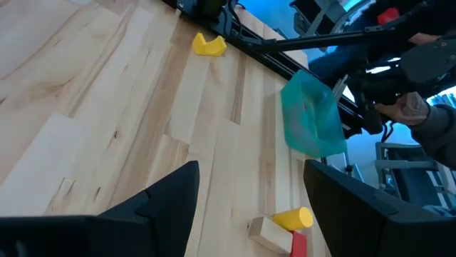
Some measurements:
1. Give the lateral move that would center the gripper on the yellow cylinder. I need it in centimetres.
8.7 to the right
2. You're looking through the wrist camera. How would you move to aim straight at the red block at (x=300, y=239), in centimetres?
9.9 to the right / 22.6 down
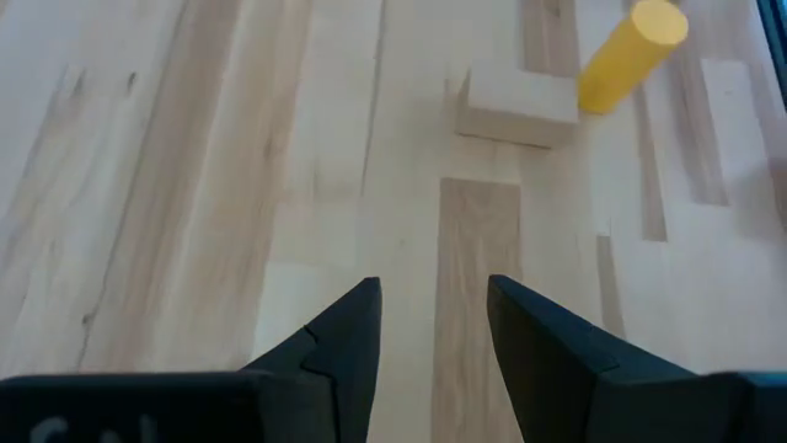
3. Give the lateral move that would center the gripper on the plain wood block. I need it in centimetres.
5.4 to the right
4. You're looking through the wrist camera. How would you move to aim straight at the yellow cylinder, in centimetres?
11.5 to the right / 7.9 up
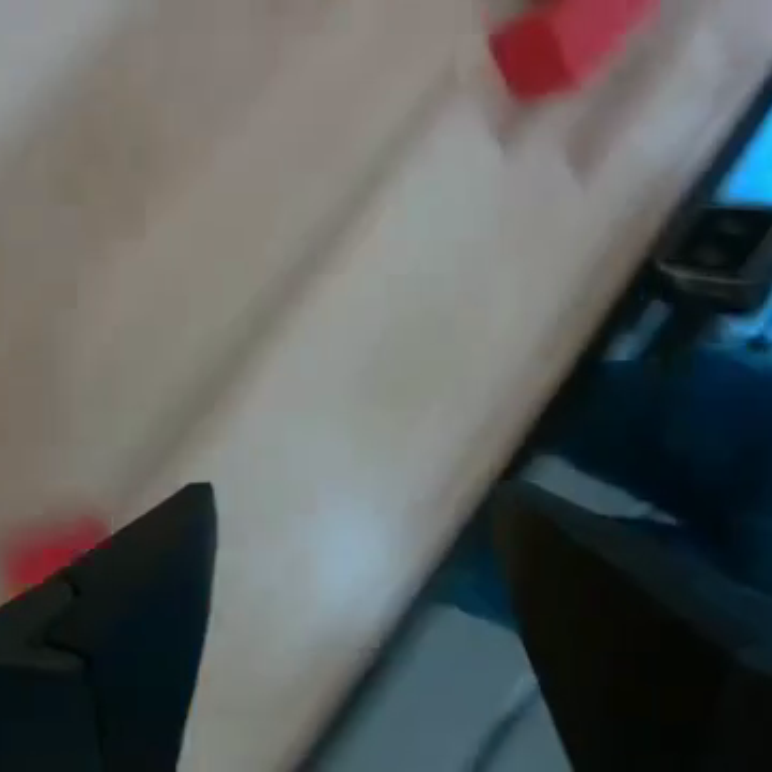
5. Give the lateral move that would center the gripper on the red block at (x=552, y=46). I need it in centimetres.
8.4 to the right
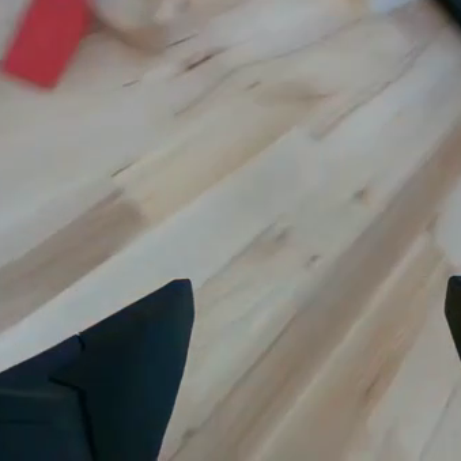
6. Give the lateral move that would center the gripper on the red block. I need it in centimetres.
14.5 to the left
